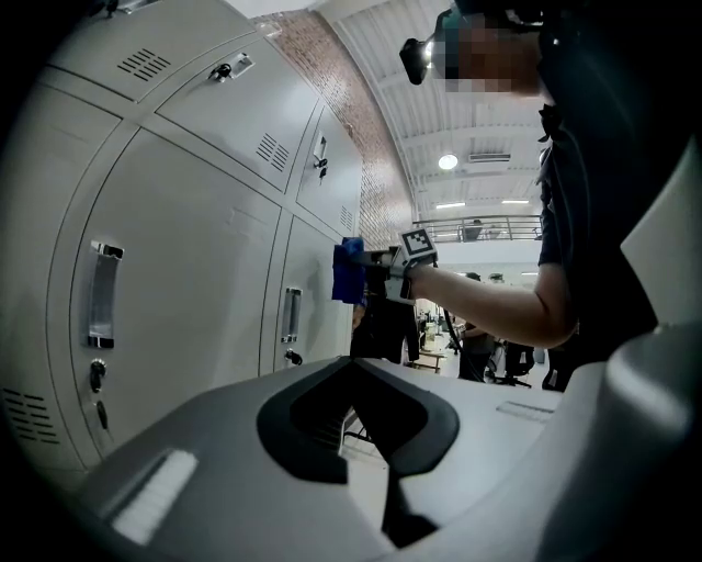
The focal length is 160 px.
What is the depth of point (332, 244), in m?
0.431
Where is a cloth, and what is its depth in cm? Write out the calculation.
Pixel: (350, 270)
Endpoints: (348, 237), (348, 303)
Span in pixels = 303 - 237 = 66 px
Physical span ≈ 15.5 cm
Distance = focal length * physical span / span in pixels = 160 * 15.5 / 66 = 37.6 cm
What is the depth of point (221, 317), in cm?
19.0
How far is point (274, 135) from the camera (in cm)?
25.2
